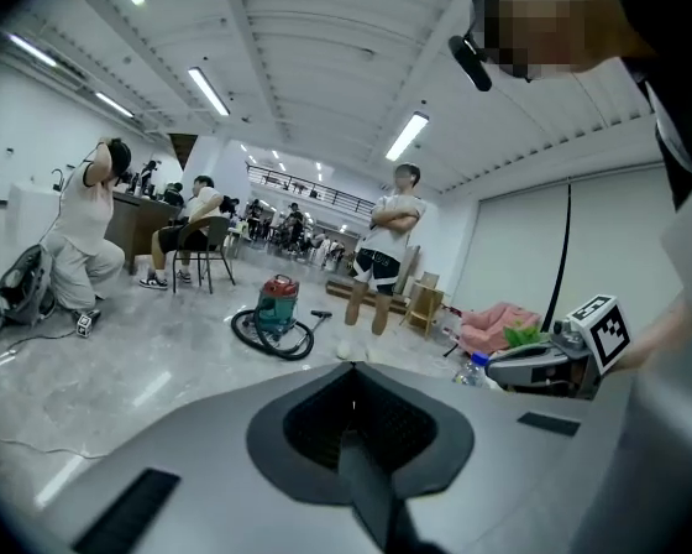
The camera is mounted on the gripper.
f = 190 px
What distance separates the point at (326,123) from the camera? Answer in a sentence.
The scene depth at the point at (326,123) is 265 cm.
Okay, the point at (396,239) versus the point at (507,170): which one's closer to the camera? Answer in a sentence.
Comparing how far the point at (396,239) and the point at (507,170) are from the camera, the nearer is the point at (396,239).
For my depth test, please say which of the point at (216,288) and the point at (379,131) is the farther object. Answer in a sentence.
Comparing the point at (379,131) and the point at (216,288), the more distant object is the point at (379,131).
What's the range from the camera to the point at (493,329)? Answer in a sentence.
The range from the camera to the point at (493,329) is 176 cm.
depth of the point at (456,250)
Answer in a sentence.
The camera is separated from the point at (456,250) by 313 cm.
